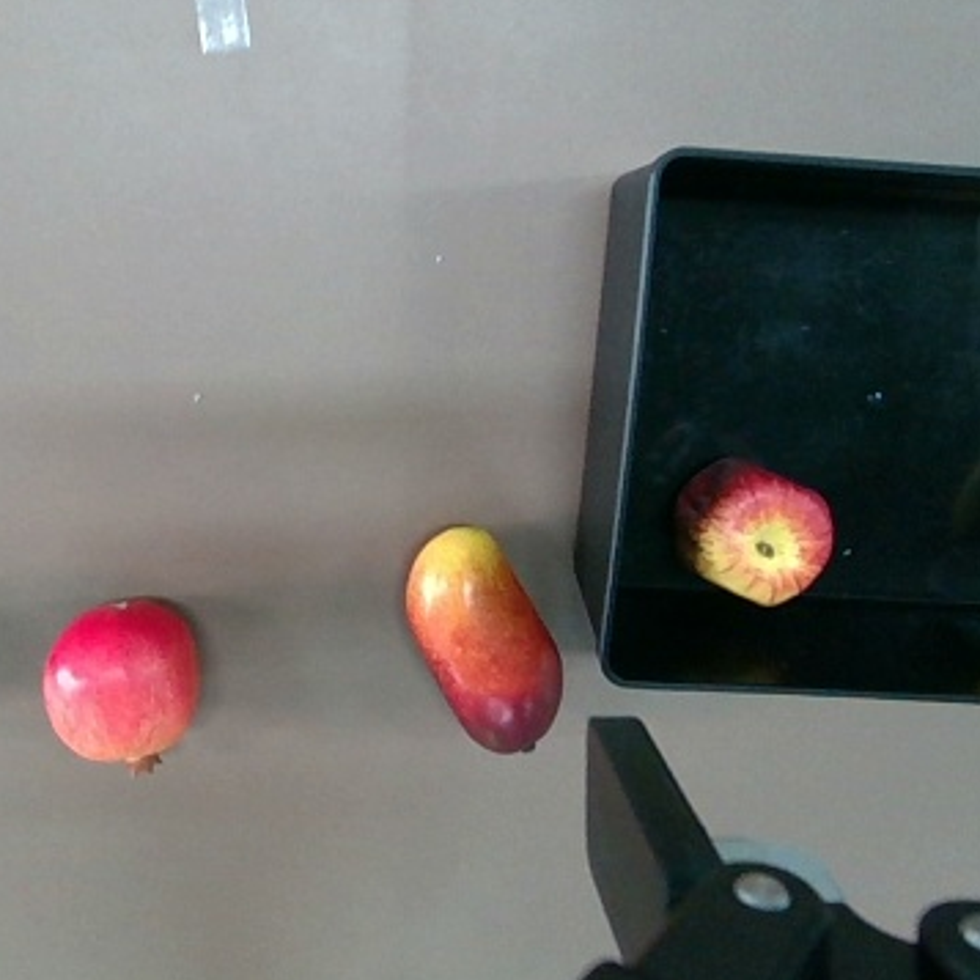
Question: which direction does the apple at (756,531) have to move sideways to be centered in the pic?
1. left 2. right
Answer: 1. left

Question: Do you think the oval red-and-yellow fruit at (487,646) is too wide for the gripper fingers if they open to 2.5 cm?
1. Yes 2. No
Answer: 1. Yes

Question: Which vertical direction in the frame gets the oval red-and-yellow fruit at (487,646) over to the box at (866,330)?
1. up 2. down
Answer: 1. up

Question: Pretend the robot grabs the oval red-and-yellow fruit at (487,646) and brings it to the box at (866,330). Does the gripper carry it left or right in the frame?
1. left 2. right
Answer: 2. right

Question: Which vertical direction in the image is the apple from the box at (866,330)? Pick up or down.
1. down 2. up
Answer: 1. down

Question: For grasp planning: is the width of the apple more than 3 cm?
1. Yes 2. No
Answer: 1. Yes

